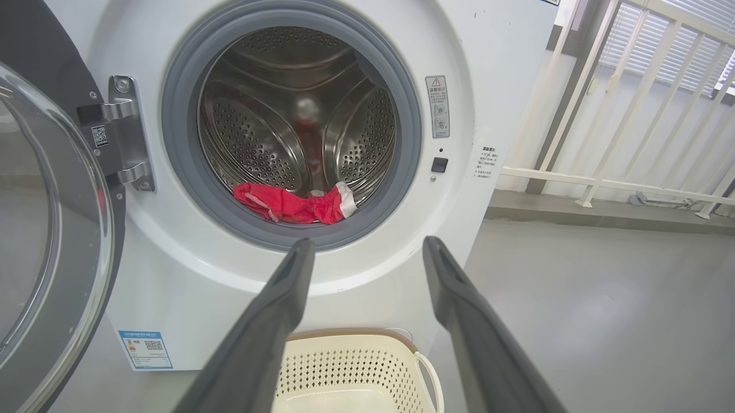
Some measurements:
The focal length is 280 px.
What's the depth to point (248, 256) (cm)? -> I'd estimate 44 cm.
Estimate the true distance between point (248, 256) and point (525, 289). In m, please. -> My estimate is 0.91 m.
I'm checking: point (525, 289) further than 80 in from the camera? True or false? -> false
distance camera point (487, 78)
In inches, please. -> That's 14 in.
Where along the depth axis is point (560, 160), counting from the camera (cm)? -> Estimated at 156 cm.
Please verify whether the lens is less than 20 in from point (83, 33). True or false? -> true
